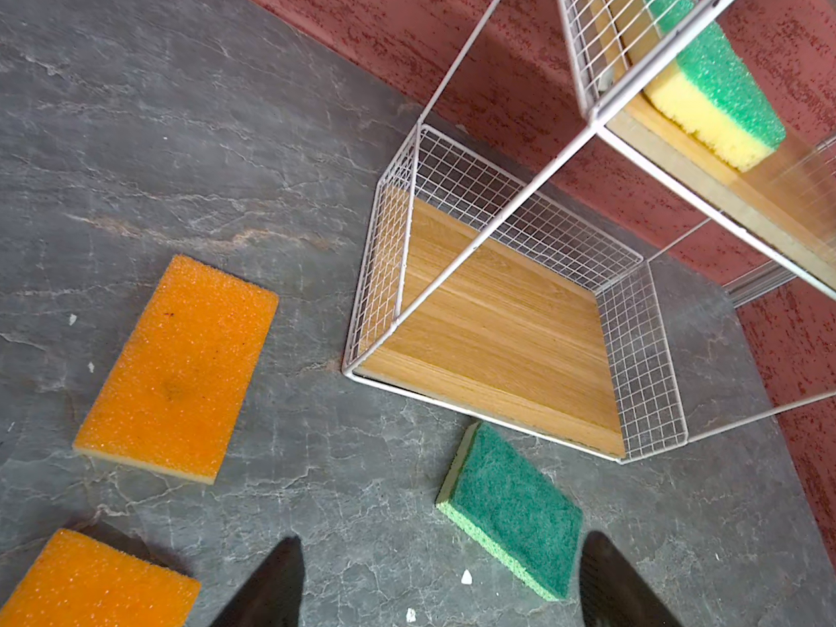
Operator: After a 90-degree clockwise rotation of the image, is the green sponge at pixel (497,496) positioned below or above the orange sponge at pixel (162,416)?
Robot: Below
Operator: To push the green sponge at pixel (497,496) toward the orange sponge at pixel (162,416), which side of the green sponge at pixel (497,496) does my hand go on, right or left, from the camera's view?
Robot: Right
